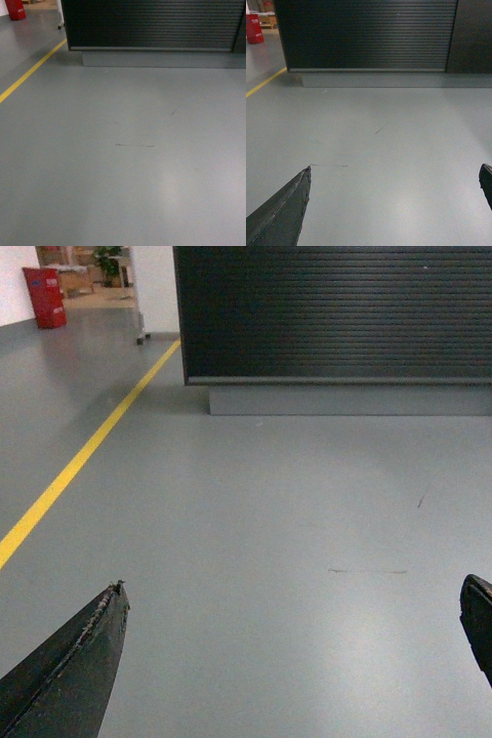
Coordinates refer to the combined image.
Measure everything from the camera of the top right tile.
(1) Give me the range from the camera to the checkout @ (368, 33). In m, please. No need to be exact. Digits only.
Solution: 1.6
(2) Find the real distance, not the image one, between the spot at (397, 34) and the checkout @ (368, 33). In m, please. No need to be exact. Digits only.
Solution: 0.2
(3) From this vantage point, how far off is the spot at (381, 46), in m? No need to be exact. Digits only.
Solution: 1.6
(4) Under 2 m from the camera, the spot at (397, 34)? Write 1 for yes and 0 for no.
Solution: 1
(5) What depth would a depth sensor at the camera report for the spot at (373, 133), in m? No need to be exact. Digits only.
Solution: 1.2
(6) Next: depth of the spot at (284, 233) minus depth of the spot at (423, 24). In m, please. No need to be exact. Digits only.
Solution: -1.4
